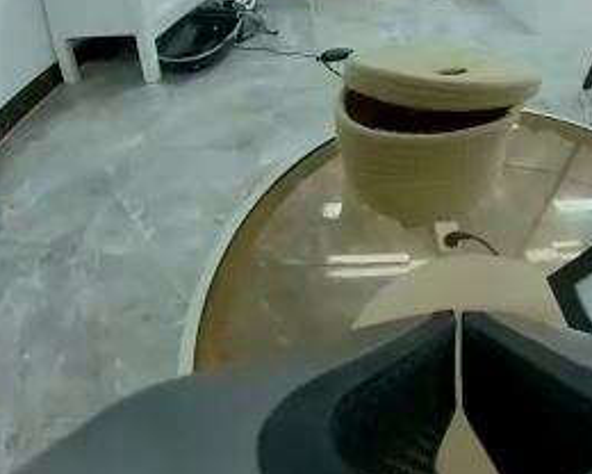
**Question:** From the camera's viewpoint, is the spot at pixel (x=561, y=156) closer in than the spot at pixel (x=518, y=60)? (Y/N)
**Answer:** Y.

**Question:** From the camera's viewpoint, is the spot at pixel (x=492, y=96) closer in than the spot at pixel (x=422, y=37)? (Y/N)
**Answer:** Y.

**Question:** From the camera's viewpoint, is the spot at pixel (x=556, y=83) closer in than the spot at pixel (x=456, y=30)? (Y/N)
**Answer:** Y.

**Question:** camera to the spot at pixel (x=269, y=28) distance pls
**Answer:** 1.80 metres.

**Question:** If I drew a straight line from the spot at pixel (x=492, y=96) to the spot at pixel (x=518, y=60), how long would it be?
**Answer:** 2.01 metres.

